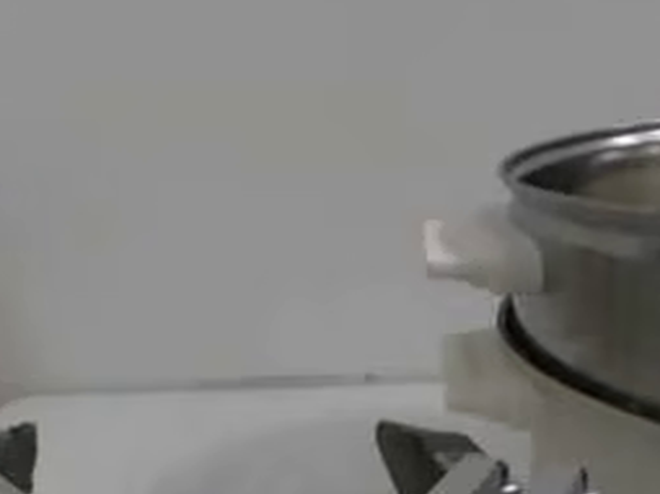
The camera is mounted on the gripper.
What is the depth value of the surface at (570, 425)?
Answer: 34.4 centimeters.
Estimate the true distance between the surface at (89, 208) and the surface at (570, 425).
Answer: Looks like 48.5 centimeters.
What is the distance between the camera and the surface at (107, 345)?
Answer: 74.6 centimeters or so.
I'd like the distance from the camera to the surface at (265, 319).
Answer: Approximately 73.9 centimeters.
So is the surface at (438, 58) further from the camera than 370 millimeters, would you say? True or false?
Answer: true
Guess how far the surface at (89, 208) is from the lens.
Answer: Somewhere near 71.5 centimeters.
